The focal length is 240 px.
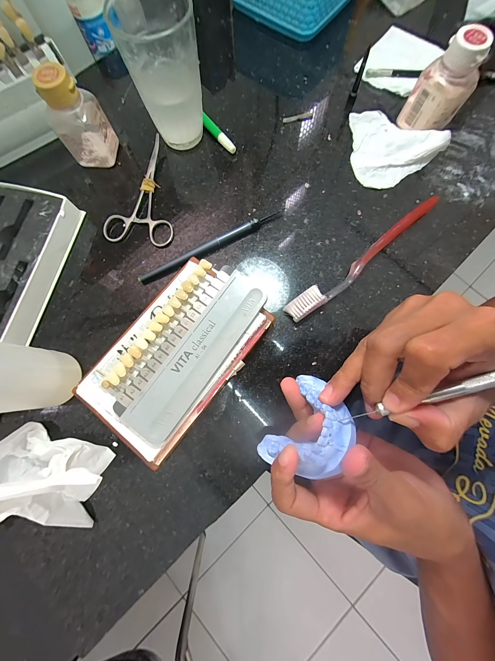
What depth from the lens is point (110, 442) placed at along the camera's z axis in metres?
0.20

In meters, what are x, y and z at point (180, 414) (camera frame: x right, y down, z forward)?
(-0.051, 0.064, 0.183)

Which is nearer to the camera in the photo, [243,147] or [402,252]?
[402,252]

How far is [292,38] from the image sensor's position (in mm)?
293

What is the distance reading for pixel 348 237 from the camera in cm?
23.9

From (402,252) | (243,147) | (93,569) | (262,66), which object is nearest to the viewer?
(93,569)

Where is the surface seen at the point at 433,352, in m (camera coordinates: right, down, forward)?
(0.091, 0.011, 0.117)

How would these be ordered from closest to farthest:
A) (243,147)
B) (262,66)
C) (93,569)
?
(93,569) < (243,147) < (262,66)

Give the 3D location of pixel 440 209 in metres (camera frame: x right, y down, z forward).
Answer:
(0.194, -0.121, 0.241)

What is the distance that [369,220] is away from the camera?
9.55 inches

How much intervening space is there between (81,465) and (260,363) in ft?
0.52

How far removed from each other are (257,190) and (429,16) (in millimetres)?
393

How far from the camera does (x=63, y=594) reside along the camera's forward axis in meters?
0.18

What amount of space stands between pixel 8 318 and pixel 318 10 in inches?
17.96

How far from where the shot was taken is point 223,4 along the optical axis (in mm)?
334

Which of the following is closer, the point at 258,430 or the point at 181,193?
the point at 258,430

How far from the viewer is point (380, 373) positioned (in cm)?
14.3

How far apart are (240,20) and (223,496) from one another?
1.792 feet

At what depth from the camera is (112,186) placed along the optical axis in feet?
0.85

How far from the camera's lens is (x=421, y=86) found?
0.23 m

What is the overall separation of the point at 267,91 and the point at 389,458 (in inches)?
15.65

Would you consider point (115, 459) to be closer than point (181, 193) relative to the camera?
Yes

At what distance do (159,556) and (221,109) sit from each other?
0.44m
